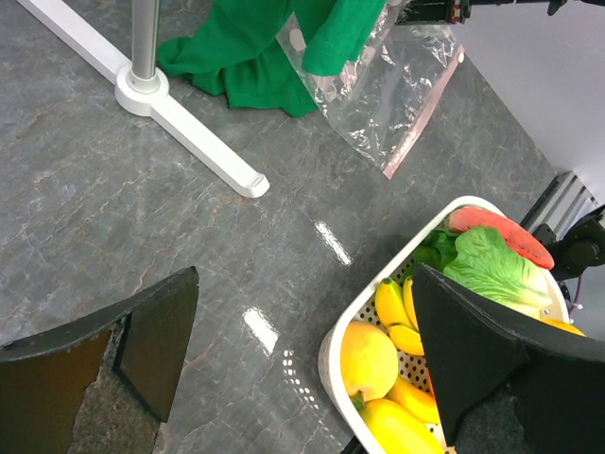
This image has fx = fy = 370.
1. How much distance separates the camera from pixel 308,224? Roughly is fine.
~48 cm
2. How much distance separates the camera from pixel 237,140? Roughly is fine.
~48 cm
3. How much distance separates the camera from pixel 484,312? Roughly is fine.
~10 cm
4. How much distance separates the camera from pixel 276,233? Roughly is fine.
~46 cm
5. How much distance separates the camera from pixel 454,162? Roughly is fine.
~64 cm
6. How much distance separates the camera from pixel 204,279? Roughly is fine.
~40 cm
